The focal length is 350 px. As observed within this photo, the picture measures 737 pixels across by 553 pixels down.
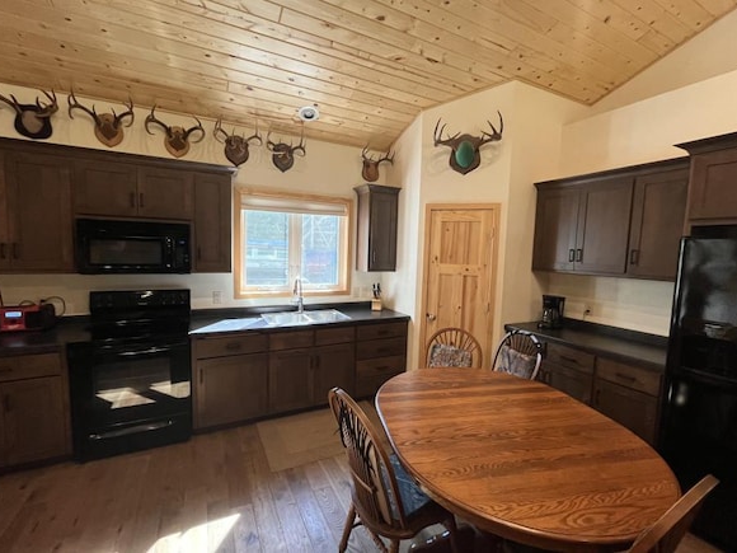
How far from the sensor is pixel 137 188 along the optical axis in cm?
278

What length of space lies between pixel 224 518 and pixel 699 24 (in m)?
4.74

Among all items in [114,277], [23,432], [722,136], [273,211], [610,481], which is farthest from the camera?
[273,211]

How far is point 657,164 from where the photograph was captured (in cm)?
244

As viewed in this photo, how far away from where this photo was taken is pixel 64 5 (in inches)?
82.4

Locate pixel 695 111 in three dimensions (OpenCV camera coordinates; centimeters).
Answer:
(237, -120, 253)

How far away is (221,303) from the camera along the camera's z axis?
3.43 m

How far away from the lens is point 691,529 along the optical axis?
2.01 m

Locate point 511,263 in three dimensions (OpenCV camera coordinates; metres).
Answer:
(1.30, -0.12, 3.18)

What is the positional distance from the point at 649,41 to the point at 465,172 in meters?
1.66

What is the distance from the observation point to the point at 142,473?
2.38m

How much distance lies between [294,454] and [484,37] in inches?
134

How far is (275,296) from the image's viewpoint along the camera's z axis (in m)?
3.69

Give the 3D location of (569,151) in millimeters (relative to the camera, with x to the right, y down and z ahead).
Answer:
(1884, -1167, 3267)

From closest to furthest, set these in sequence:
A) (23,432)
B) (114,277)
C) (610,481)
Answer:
(610,481) < (23,432) < (114,277)

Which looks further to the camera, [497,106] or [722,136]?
[497,106]

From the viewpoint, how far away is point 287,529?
196 centimetres

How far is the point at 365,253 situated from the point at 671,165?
259 centimetres

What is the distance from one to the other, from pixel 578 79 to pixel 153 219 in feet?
12.5

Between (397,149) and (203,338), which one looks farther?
(397,149)

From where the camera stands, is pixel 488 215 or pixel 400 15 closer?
pixel 400 15

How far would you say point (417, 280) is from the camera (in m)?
3.56

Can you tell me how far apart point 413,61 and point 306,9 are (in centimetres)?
93
